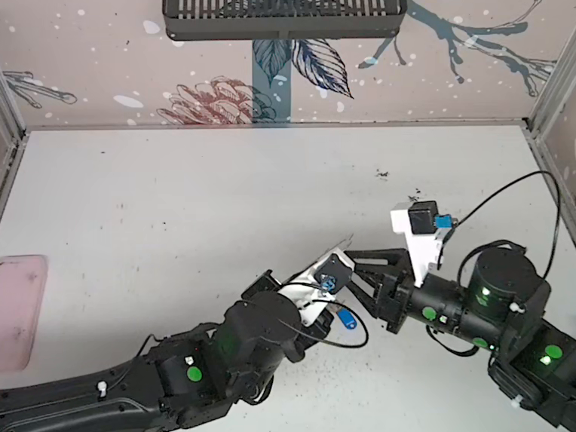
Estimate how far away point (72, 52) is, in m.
1.144
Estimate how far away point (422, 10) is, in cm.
107.8
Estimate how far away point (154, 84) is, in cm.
122.2
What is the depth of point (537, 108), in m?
1.240
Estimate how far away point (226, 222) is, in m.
1.080
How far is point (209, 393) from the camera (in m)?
0.537
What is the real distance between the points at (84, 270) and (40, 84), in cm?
45.8
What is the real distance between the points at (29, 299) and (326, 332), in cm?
57.1
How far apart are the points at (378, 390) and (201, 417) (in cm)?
42.1
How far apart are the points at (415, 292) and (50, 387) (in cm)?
39.6
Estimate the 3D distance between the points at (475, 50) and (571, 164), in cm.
31.5
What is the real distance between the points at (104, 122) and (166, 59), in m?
0.243
